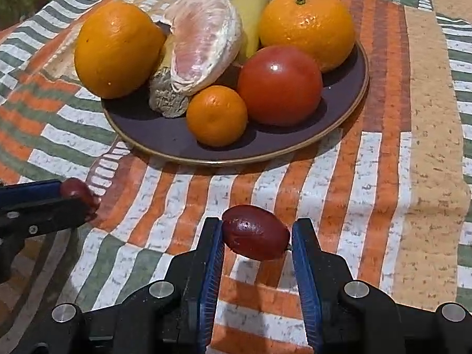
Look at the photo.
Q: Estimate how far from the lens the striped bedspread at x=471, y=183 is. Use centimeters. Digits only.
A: 14.6
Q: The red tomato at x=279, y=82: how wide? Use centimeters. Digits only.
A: 4.7
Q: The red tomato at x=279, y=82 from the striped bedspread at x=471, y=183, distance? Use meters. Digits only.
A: 0.119
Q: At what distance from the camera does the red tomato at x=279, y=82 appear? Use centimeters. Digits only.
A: 16.8
